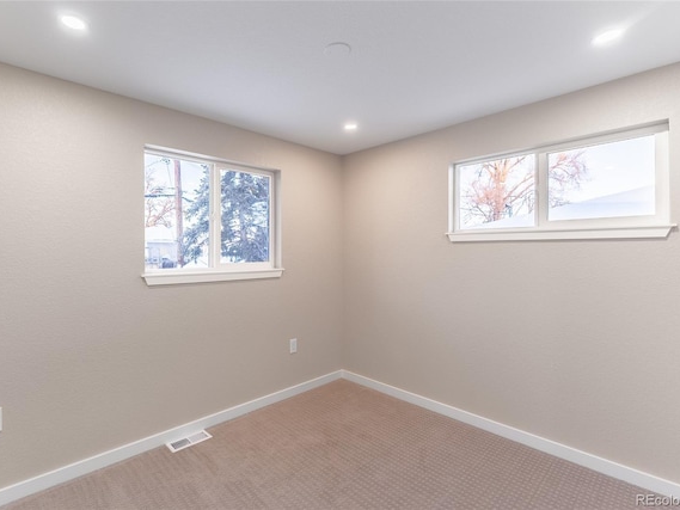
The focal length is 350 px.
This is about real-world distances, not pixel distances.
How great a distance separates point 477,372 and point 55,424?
279 cm

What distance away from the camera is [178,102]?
2332 millimetres

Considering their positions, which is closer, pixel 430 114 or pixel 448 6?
pixel 448 6

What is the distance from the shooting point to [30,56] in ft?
5.80

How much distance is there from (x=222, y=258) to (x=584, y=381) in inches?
105

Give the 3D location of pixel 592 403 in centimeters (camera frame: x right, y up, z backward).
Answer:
(155, -91, -221)

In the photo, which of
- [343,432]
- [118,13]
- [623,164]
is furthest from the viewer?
[343,432]

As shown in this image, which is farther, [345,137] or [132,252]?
[345,137]

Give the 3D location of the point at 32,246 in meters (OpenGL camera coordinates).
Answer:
(-1.71, 0.05, -1.91)

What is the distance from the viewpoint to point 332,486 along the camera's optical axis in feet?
6.58

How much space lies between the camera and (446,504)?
6.15 feet

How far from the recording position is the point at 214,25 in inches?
61.2

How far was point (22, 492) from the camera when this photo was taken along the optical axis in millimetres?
1859

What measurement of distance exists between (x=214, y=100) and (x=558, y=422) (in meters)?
3.10

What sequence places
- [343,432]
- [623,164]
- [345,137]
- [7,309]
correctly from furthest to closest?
[345,137], [343,432], [623,164], [7,309]

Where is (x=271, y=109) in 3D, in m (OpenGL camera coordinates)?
(-0.49, 1.03, -2.48)

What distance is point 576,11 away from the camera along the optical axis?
4.97 ft

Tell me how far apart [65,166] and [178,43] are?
1.03 metres

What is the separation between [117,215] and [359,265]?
2.14m

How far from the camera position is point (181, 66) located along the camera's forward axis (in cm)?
188

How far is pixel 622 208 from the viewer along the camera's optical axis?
2172 millimetres

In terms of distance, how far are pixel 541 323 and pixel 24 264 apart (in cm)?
316

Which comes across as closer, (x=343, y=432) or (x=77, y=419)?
(x=77, y=419)
